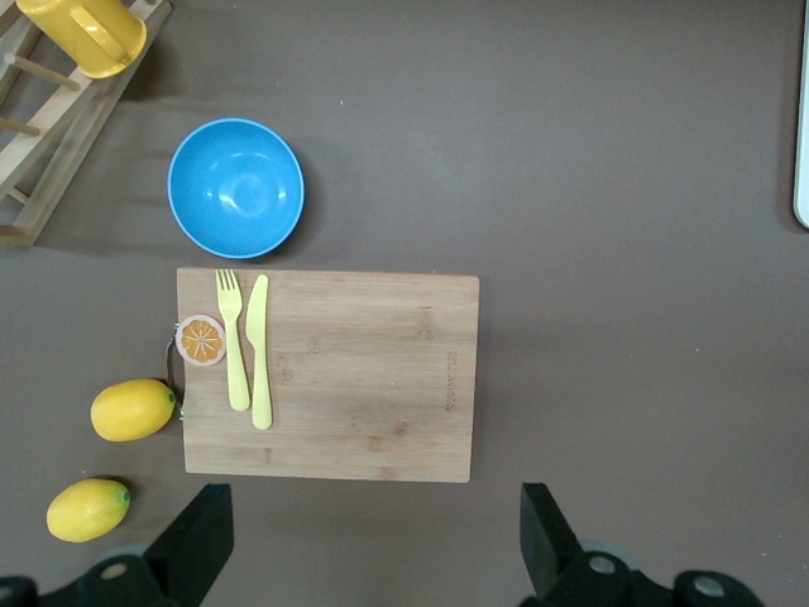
I need to line up with the yellow fork. How far sideways (cm)?
18.1 cm left
How far forward along the gripper's axis does the blue bowl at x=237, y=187 sit relative to the gripper's fingertips (cm)?
36.8 cm
Under 90 cm from my fingertips to the orange slice?
yes
